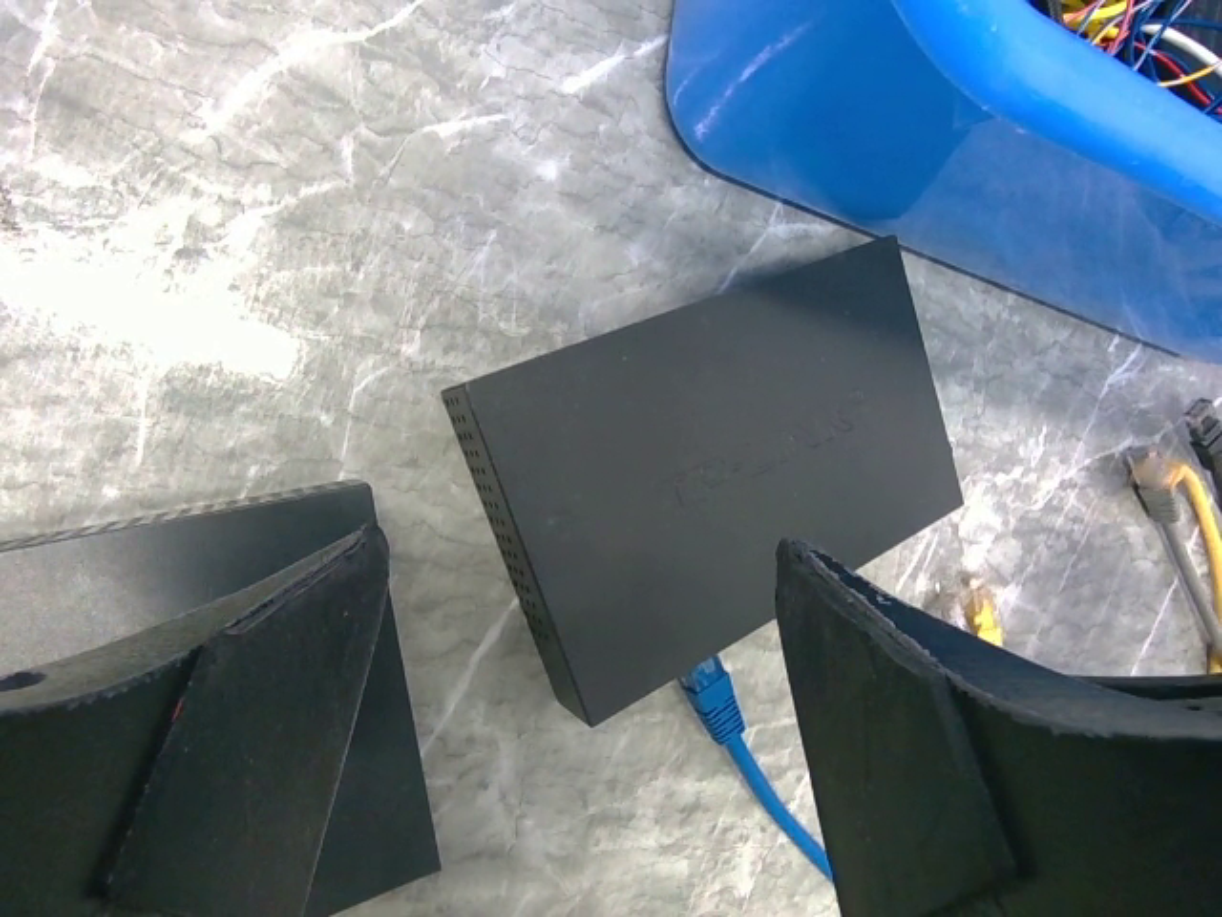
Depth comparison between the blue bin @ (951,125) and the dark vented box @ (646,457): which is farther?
dark vented box
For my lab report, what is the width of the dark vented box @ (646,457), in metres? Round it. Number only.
0.09
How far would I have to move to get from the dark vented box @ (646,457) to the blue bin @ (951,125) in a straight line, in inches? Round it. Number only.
4
